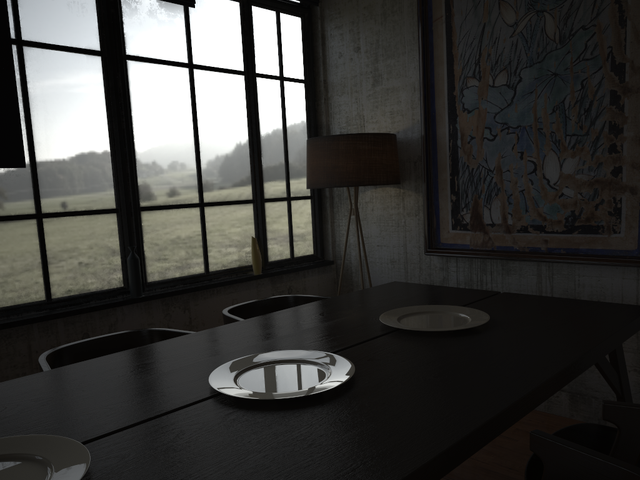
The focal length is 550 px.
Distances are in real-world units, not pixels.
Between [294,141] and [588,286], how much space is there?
2.67 meters

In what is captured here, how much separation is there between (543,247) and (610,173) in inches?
25.0

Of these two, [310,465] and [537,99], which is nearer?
[310,465]

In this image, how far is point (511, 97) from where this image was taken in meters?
3.79

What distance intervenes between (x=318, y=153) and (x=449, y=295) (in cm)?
154

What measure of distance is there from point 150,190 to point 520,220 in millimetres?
2621

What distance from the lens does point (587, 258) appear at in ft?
11.5

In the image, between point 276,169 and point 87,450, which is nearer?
point 87,450

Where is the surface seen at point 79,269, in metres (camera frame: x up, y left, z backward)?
(-0.08, 1.58, -3.63)

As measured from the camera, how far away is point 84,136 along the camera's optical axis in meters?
3.61

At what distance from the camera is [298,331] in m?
2.65

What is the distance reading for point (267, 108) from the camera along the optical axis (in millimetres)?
4695

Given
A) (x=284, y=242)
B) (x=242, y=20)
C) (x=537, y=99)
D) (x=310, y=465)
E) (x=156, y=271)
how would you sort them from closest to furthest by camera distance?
(x=310, y=465) < (x=537, y=99) < (x=156, y=271) < (x=242, y=20) < (x=284, y=242)

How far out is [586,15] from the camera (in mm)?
3404

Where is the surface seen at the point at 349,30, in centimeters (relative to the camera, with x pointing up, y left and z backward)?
(196, -26, -477)

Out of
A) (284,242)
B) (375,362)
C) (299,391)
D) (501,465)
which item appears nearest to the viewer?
(299,391)

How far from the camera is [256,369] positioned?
211 centimetres

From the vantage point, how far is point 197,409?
1755mm

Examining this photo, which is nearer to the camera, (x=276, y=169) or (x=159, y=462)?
(x=159, y=462)

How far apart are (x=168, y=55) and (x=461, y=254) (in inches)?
102

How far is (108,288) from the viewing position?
3.78m

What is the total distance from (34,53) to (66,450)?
279 centimetres

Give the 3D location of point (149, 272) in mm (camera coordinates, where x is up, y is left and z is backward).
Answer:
(-108, 1227, -3990)
